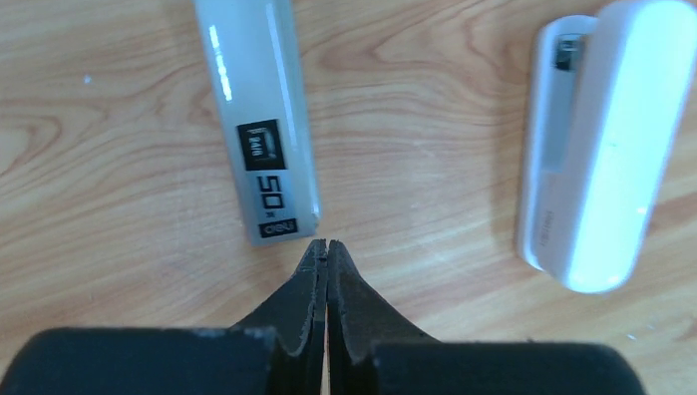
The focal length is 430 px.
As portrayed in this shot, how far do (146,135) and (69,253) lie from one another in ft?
0.19

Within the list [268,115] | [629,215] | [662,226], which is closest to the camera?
[268,115]

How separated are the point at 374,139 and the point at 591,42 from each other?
8.3cm

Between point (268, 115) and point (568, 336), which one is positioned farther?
point (568, 336)

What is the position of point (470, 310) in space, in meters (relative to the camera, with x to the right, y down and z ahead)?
(0.056, 0.052, 0.200)

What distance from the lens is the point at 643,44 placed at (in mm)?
137

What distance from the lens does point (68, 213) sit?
16.6 cm

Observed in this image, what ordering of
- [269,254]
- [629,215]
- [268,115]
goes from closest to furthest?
[268,115] < [629,215] < [269,254]

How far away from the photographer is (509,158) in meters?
0.19

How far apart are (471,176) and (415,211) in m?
0.03

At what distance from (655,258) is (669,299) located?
0.078ft

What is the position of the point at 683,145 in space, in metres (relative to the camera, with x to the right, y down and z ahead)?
(0.154, -0.024, 0.203)

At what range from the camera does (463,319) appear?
20.1 cm

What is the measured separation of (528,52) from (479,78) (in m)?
0.02

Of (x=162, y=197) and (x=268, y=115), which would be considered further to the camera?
(x=162, y=197)

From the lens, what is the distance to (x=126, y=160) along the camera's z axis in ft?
0.54

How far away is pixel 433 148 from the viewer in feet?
0.60

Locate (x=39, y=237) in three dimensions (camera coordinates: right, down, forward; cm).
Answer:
(-12.3, 1.6, 16.5)

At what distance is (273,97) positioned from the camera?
12.9 centimetres

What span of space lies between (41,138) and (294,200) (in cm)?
10.4

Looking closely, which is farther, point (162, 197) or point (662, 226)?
point (662, 226)

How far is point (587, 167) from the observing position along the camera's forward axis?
0.496 ft

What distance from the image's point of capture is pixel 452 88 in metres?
0.18
